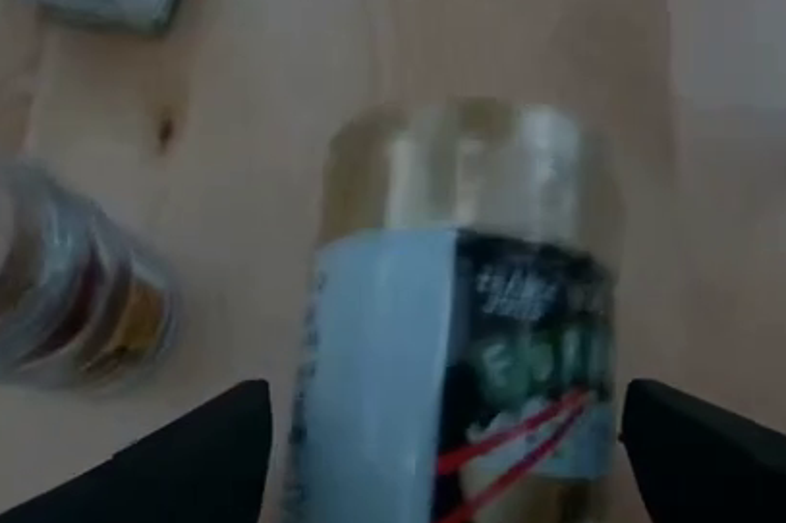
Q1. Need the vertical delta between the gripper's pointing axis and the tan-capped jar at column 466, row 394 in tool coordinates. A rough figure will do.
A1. 1 cm up.

